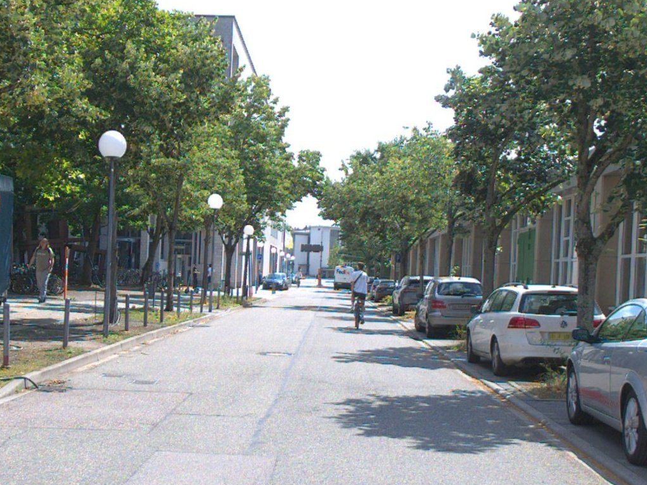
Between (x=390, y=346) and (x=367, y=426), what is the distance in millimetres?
13661

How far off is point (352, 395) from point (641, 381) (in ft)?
19.1

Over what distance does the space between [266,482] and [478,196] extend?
18.3 meters

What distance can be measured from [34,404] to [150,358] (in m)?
6.39

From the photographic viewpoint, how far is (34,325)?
22325 mm

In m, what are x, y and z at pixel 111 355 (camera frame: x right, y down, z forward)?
(-3.82, 1.94, 18.30)

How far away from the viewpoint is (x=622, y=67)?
592 inches

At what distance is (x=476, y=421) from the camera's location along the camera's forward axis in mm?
11743

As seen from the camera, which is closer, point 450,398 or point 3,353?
point 450,398

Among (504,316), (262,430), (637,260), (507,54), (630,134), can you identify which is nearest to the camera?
(262,430)

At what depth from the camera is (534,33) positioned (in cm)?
1335

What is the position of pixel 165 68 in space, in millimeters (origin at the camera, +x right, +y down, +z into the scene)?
(-3407, -3569, 22020)

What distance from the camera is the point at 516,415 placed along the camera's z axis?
12442mm

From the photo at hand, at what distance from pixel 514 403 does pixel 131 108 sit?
1134 cm

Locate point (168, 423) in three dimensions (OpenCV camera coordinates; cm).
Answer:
(-163, 182, 1070)

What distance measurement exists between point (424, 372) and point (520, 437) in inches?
278

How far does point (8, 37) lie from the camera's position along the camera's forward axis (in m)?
13.4

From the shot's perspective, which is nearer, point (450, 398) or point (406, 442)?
point (406, 442)

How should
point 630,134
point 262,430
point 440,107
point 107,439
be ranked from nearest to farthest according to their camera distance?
point 107,439, point 262,430, point 630,134, point 440,107

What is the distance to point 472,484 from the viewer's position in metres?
8.06

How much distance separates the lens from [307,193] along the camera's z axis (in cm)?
5213

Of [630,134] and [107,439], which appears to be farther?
[630,134]

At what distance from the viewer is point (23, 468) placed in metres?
7.89
